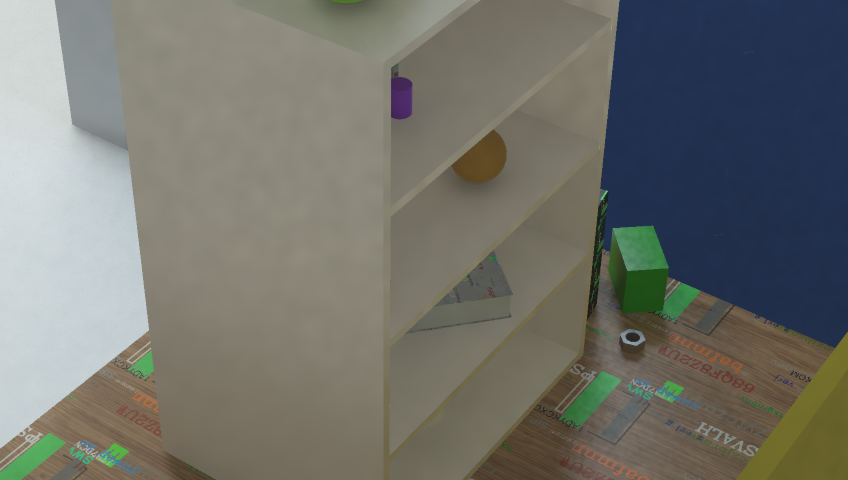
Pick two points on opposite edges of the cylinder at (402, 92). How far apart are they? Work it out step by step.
Actual size ≈ 3.6 cm
Edge pixels: (402, 77), (402, 118)
Size in the image = 118 − 77 = 41 px
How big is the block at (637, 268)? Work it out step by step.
Actual size ≈ 10.0 cm
Edge pixels: (635, 227), (641, 311)
Size in the image = √((641 − 635)² + (311 − 227)²) = 84 px
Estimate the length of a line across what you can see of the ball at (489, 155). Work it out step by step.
Actual size ≈ 5.1 cm
Edge pixels: (464, 178), (504, 144)
Size in the image = √((504 − 464)² + (178 − 144)²) = 52 px
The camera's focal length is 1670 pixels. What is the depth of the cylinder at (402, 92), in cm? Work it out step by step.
Distance = focal length × actual size / size in the image = 1670 × 3.6 / 41 = 146.6 cm
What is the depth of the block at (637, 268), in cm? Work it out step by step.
Distance = focal length × actual size / size in the image = 1670 × 10.0 / 84 = 198.8 cm
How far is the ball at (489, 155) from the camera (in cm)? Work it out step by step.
Distance = focal length × actual size / size in the image = 1670 × 5.1 / 52 = 163.8 cm
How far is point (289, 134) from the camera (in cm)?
137.9
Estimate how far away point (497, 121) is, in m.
1.479
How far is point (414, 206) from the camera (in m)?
1.611
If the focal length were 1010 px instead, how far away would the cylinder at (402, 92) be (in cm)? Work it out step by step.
Distance = focal length × actual size / size in the image = 1010 × 3.6 / 41 = 88.7 cm
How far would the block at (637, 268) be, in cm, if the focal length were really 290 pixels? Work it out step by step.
Distance = focal length × actual size / size in the image = 290 × 10.0 / 84 = 34.5 cm
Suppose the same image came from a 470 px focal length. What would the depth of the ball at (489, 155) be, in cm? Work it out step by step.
Distance = focal length × actual size / size in the image = 470 × 5.1 / 52 = 46.1 cm
